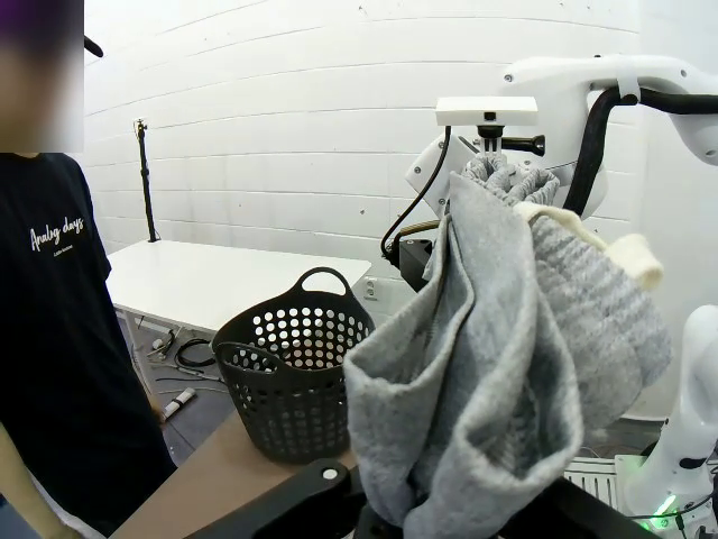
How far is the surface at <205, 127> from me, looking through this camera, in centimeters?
191.0 cm
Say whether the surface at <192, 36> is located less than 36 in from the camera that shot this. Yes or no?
no
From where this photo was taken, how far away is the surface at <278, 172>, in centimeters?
185.5 cm
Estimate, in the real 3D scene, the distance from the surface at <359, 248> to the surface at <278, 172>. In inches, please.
20.8 in
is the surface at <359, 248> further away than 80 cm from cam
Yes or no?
yes
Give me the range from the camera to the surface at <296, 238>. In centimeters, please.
193.0 cm
